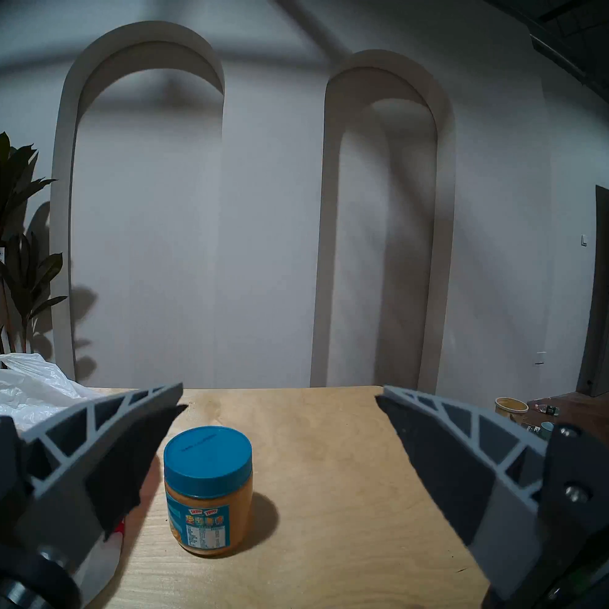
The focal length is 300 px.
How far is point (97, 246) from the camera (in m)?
1.500
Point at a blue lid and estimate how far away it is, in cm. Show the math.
Location: (205, 459)
Opposite edges: (164, 462), (251, 462)
Apparent size = 251 - 164 = 87 px
True size ≈ 6.9 cm
Distance from the camera = focal length * true size / apparent size = 300 * 6.9 / 87 = 23.8 cm
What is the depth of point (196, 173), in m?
1.535
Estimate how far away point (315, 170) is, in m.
1.451
